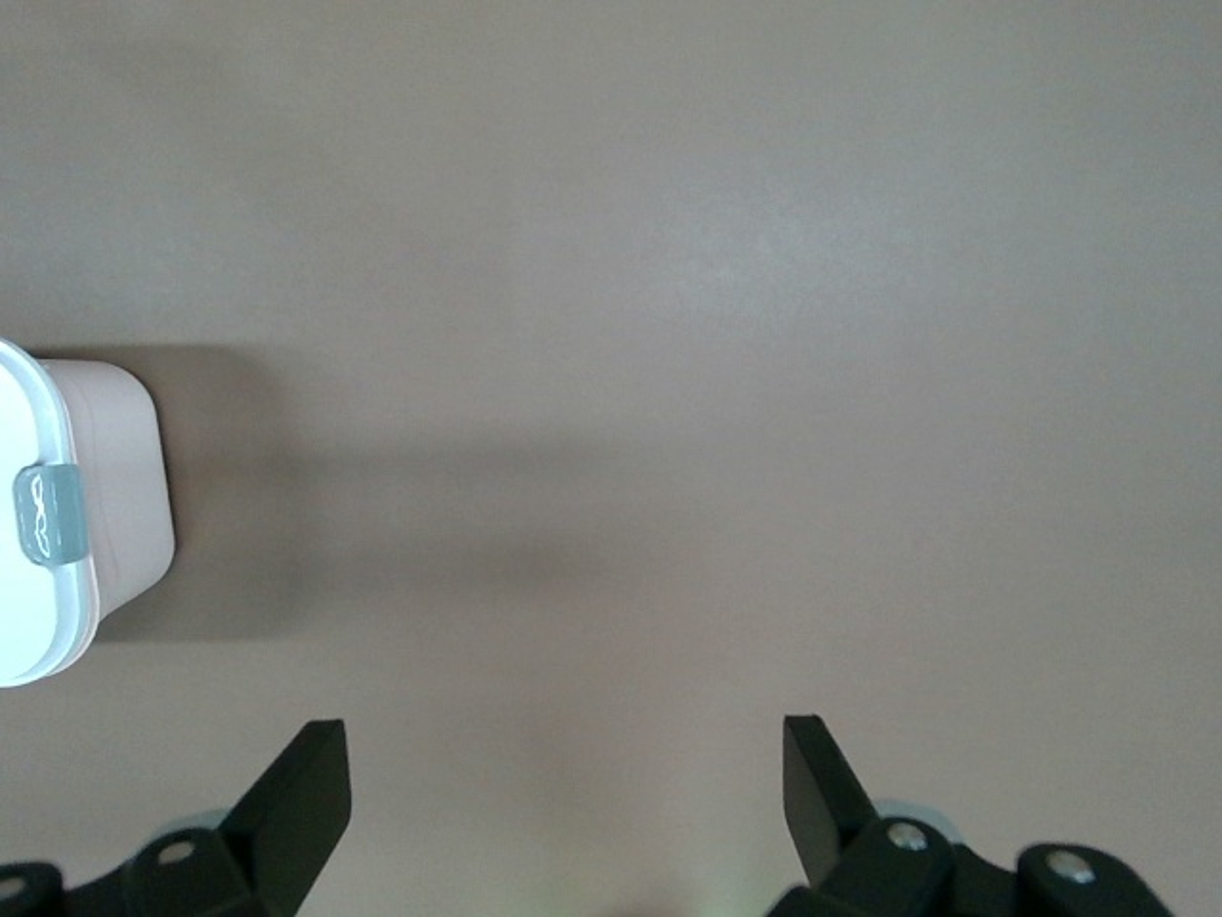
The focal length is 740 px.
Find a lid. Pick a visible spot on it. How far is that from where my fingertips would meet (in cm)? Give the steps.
Where the fingertips would meet: at (567, 730), depth ≈ 16.4 cm
Lid: at (48, 587), depth ≈ 48.7 cm
Forward = object depth − fingertip depth = 48.7 − 16.4 = 32.3 cm
Right of the fingertips ≈ -36.7 cm
Down from the fingertips ≈ 2.4 cm
Distance = √(forward² + right² + down²) = √(32.3² + (-36.7)² + 2.4²) = 48.9 cm
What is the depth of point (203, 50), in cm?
57.2
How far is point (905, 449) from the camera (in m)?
0.60
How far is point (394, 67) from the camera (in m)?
0.57
